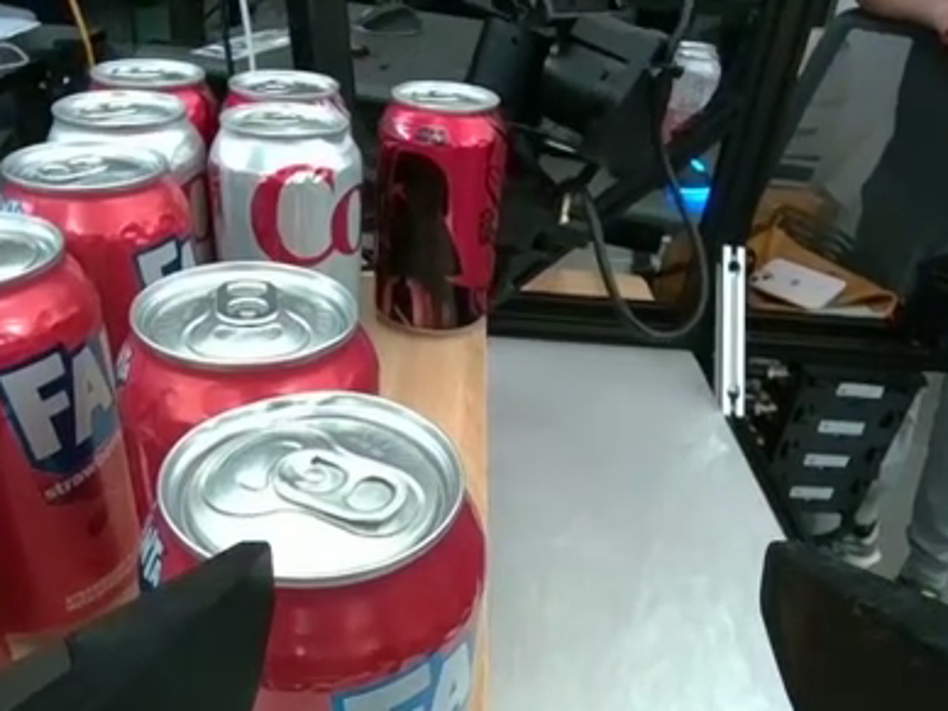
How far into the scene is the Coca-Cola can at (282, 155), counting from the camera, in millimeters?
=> 319 millimeters
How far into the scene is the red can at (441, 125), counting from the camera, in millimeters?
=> 377 millimeters
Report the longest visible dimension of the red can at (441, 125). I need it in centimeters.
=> 12.4 centimeters
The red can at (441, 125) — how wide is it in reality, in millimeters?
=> 61 millimeters
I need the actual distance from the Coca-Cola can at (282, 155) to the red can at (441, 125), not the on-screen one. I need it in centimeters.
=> 9.3 centimeters
